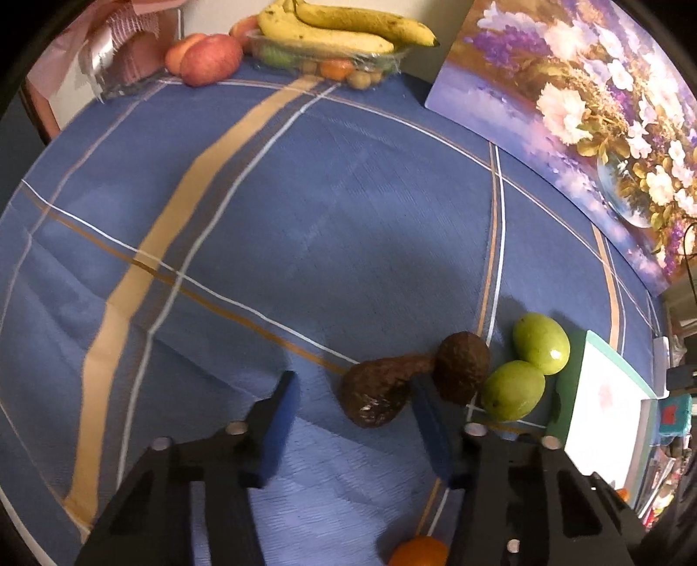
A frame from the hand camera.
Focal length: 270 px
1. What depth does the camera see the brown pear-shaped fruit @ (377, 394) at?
11.7cm
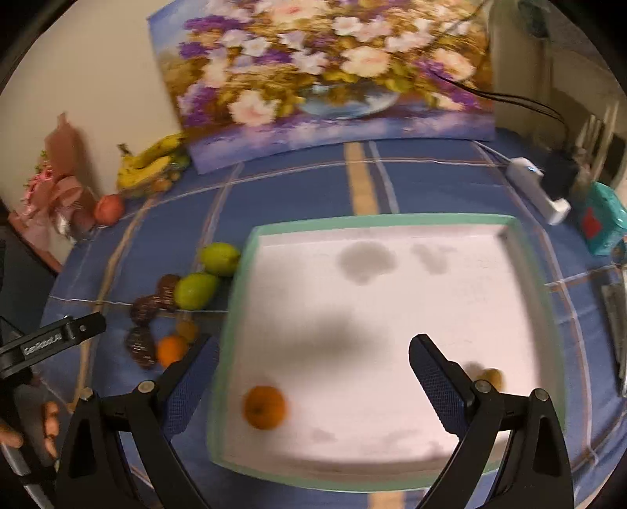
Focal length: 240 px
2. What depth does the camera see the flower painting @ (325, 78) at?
28.8cm
